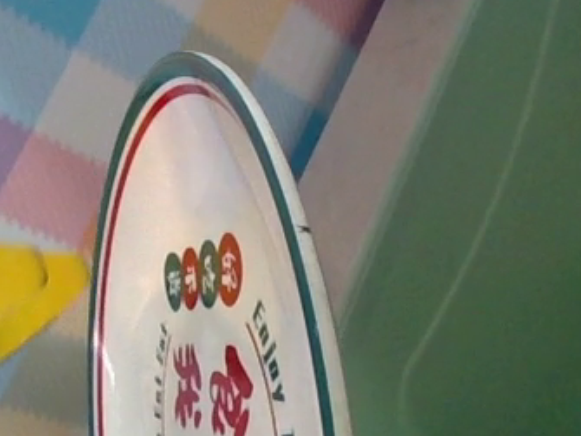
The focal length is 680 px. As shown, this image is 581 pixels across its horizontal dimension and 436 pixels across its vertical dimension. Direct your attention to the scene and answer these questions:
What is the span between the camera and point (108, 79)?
0.69 m

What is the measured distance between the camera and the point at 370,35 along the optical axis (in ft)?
2.50

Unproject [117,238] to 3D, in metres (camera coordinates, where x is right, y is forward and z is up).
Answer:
(-0.054, 0.217, -0.007)

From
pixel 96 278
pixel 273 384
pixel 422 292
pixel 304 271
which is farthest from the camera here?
pixel 422 292

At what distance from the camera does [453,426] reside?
0.30 metres

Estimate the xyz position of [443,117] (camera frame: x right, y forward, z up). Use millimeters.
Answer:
(65, 289, 43)

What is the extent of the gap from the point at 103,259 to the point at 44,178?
0.49 m

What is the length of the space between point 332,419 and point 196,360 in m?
0.09

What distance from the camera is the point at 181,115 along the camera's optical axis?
0.17 metres

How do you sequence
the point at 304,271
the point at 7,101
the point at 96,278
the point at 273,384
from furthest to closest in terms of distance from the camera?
the point at 7,101
the point at 96,278
the point at 273,384
the point at 304,271

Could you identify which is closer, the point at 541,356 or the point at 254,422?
the point at 254,422

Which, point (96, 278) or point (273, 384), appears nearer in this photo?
point (273, 384)

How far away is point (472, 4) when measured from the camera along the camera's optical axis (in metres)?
0.30

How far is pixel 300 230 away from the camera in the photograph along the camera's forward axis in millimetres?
96

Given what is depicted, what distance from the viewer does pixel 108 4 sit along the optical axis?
67.9 centimetres

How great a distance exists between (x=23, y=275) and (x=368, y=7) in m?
0.67

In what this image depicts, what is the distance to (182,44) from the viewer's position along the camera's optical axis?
2.373 feet

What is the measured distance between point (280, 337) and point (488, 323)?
0.672 feet

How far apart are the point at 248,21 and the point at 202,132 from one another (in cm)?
62.8

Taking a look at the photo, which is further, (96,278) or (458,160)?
(458,160)

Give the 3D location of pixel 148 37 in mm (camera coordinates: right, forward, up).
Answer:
(-142, 704, 181)

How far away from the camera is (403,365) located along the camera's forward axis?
285 mm

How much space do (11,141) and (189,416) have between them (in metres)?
0.55
